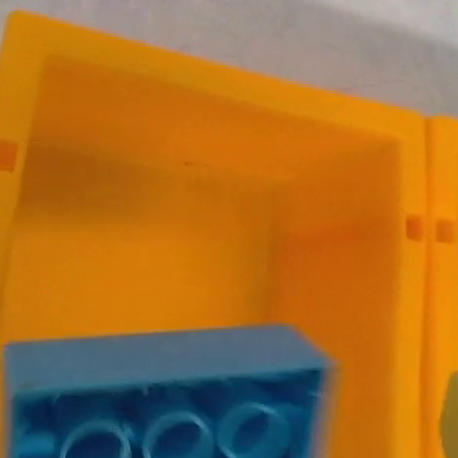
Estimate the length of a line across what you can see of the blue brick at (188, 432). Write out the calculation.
Actual size ~ 6.2 cm
Edges: (5, 445), (318, 423)
Size in the image = sqrt((318 - 5)**2 + (445 - 423)**2) = 314 px
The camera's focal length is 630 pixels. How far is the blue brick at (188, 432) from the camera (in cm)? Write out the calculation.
Depth = focal length * actual size / size in the image = 630 * 6.2 / 314 = 12.4 cm
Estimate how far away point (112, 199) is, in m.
0.215
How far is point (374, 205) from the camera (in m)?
0.181
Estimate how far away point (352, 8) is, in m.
0.280
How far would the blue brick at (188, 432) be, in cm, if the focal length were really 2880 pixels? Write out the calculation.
Depth = focal length * actual size / size in the image = 2880 * 6.2 / 314 = 56.9 cm
